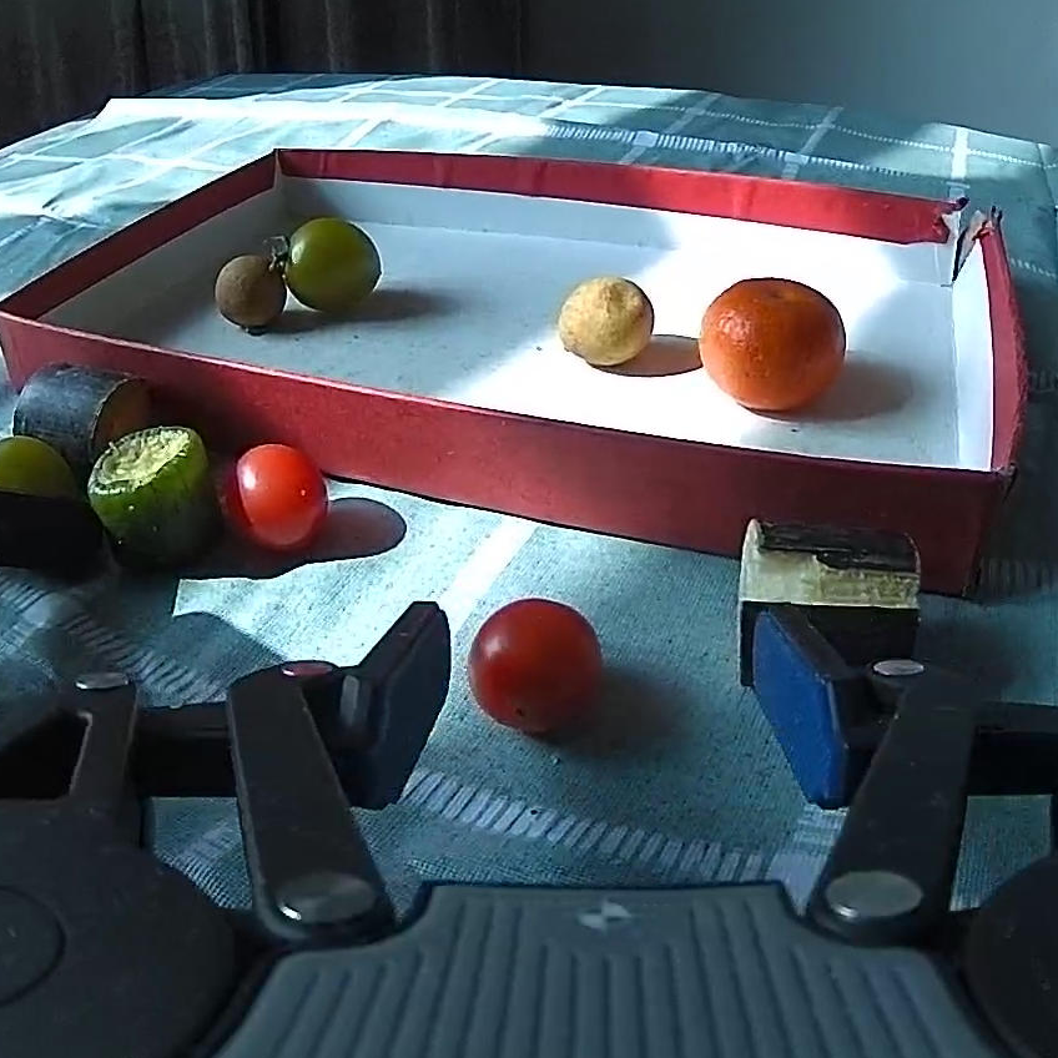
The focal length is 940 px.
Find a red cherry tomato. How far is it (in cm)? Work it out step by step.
Pixel: (534, 664)
Edges: (535, 598), (535, 737)
Size in the image = 737 - 598 = 139 px
Actual size ~ 2.7 cm
Distance from the camera = focal length * actual size / size in the image = 940 * 2.7 / 139 = 18.3 cm
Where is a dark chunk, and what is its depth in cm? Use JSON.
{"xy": [831, 568], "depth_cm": 17.5}
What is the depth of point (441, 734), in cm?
17.5
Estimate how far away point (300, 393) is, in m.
0.234
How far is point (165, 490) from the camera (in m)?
0.206
